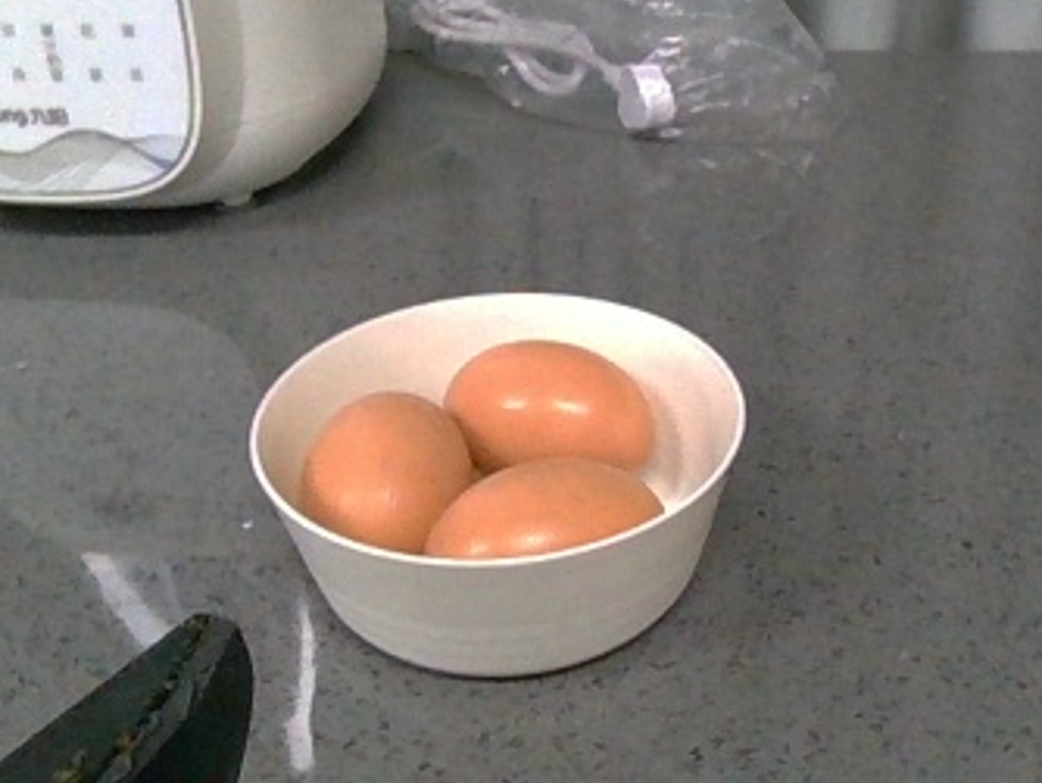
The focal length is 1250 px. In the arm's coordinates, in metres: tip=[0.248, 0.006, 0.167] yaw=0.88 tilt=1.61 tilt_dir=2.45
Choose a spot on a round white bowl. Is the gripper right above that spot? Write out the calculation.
Round white bowl: pixel (510, 616)
Where the gripper would land: below the image
Gap right in the image: about -0.037 m
Gap up in the image: about 0.129 m
Image right, in the arm's axes = (cos(yaw), sin(yaw)) = (cos(0.88), sin(0.88)) = (0.637, 0.771)
Image up, in the arm's axes = (-sin(yaw), cos(yaw)) = (-0.771, 0.637)
Move = gap right * image right + gap up * image up = -0.037 * (0.637, 0.771) + 0.129 * (-0.771, 0.637) = (-0.123, 0.054) m
Target = tip + move = (0.248, 0.006) + (-0.123, 0.054) = (0.125, 0.060) m
Length of the move = sqrt((-0.123)^2 + 0.054^2) = 0.134 m
Lined up (within 0.02 m)? 0.134 >= 0.02, so no
